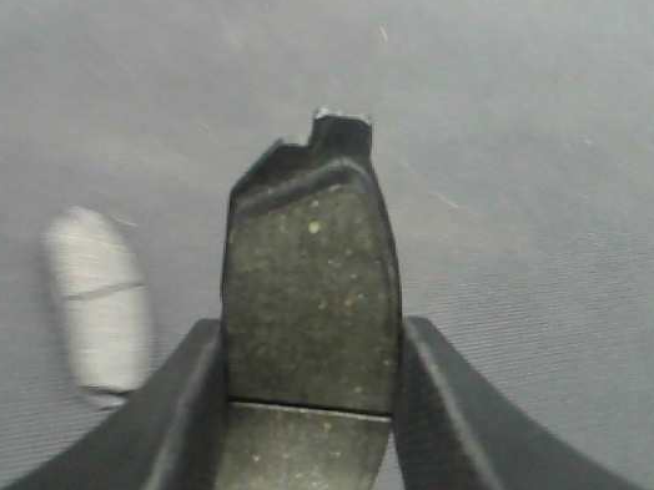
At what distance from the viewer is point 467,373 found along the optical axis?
0.330 feet

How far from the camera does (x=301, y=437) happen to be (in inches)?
4.70

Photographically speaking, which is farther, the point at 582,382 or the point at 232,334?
the point at 582,382

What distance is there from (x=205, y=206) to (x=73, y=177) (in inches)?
3.02

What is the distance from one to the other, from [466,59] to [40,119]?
316 mm

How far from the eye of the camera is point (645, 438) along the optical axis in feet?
1.26

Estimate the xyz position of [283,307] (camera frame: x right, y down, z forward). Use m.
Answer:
(-0.008, 0.012, 0.115)

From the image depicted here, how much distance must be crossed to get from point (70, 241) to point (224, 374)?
0.24m

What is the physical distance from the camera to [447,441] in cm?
8.5

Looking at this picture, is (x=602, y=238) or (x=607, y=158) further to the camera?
(x=607, y=158)

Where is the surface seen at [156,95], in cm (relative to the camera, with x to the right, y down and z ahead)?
(-11.0, -9.7, 39.0)

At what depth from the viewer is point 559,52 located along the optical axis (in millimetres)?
518

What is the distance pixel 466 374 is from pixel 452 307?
29.1cm

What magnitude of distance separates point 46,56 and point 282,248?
33.8 centimetres

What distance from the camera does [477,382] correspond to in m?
0.10

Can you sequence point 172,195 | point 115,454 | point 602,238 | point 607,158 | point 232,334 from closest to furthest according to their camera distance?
point 115,454 < point 232,334 < point 172,195 < point 602,238 < point 607,158

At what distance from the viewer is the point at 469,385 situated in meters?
0.10

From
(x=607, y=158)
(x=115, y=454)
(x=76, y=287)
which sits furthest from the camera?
(x=607, y=158)

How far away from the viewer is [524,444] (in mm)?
80

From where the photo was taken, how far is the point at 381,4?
487 mm

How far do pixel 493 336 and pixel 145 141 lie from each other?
0.805 ft

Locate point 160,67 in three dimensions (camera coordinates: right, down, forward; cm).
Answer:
(-11.1, -11.8, 40.1)

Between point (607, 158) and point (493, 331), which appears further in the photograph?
point (607, 158)
